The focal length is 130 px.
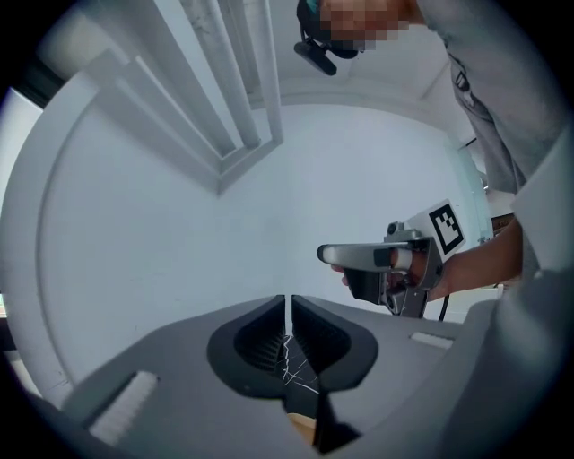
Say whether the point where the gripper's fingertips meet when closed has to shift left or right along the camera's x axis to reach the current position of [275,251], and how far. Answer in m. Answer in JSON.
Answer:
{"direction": "left", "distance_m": 0.077}

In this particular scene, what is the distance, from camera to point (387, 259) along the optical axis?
0.129 meters

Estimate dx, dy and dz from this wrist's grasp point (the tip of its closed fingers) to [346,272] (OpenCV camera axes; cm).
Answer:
(7.9, 0.7, 7.2)

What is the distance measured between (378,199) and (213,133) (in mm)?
1320

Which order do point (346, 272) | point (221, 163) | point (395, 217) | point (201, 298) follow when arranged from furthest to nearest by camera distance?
point (221, 163)
point (395, 217)
point (201, 298)
point (346, 272)

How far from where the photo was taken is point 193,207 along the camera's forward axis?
2.289 ft

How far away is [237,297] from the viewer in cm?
87.8

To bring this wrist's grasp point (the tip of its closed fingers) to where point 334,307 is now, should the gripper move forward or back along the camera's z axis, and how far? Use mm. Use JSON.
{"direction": "back", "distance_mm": 31}

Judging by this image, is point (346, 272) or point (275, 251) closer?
point (346, 272)

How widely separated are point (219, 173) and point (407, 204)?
1.525 m

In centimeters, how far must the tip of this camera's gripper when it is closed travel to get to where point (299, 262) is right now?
78.5

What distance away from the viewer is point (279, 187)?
0.940 metres

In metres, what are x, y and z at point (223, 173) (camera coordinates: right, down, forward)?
(-0.508, -0.462, 1.001)

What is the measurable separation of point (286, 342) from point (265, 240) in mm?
611

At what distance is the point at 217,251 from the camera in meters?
0.910

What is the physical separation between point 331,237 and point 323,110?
117.5 cm

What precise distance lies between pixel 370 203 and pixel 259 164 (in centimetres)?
87.7

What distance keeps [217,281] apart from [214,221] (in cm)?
43.0

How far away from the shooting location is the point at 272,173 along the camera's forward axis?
958 mm

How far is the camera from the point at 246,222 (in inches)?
36.74

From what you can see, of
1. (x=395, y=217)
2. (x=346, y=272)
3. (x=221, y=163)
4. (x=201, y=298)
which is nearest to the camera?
(x=346, y=272)

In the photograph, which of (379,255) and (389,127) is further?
(389,127)

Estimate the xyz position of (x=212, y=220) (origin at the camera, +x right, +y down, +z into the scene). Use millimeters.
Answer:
(-520, -70, 883)

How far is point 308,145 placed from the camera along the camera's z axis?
3.150 ft

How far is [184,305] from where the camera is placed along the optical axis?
0.528 meters

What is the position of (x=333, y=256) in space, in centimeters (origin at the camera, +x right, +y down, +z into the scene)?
(5.6, 3.2, 15.6)
